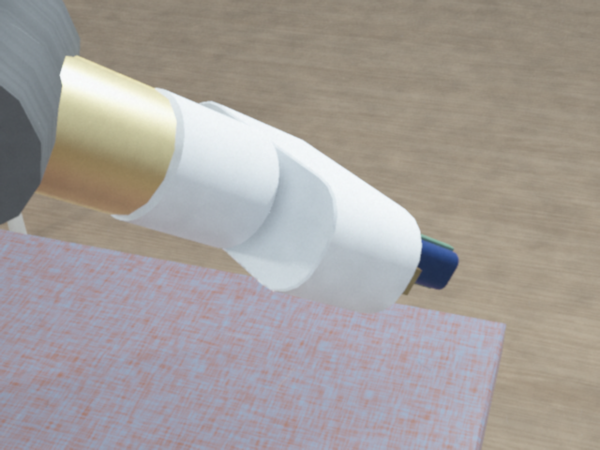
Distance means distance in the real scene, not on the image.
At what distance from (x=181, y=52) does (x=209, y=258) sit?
857 millimetres

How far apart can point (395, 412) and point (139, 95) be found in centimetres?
29.4

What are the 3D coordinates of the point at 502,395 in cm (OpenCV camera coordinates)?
(30.2, 25.5, 138.0)

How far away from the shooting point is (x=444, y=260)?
459 mm

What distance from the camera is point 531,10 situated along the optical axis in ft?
8.164

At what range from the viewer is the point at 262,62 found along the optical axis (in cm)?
229.4

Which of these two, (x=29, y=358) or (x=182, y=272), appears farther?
(x=182, y=272)

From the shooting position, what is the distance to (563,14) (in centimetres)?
246.2

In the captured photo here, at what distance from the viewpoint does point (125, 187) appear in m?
0.327

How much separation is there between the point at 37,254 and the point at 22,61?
0.428 meters

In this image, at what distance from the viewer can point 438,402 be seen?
1.816ft

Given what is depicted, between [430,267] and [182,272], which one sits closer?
[430,267]

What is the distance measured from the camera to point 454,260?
46.5cm

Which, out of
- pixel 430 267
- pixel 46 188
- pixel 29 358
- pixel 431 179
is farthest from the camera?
pixel 431 179

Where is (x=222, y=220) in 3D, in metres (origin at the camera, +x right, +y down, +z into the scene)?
(-0.030, -0.002, 0.359)

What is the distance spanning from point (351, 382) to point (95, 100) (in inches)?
12.25

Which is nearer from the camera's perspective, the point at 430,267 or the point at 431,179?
the point at 430,267

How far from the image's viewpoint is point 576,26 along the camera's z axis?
7.870ft

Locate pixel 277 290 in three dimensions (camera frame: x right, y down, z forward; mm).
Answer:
(-9, 26, 362)

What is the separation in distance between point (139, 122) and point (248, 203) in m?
0.060

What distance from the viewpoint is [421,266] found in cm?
44.9

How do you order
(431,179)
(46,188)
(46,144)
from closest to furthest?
1. (46,144)
2. (46,188)
3. (431,179)

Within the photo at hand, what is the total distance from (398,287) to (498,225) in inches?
54.03
